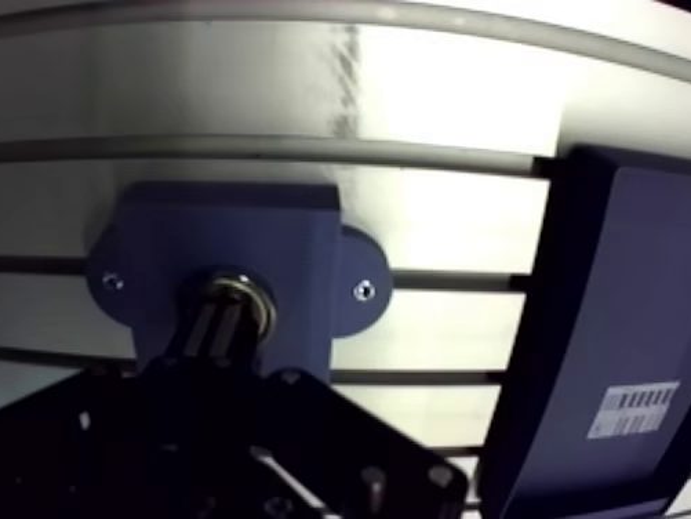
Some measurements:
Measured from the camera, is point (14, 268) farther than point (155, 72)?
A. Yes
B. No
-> A.
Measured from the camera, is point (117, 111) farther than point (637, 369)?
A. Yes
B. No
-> B.
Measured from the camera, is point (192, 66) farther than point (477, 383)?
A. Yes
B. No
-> B.
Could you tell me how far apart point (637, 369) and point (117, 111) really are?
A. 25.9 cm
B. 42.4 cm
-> A.
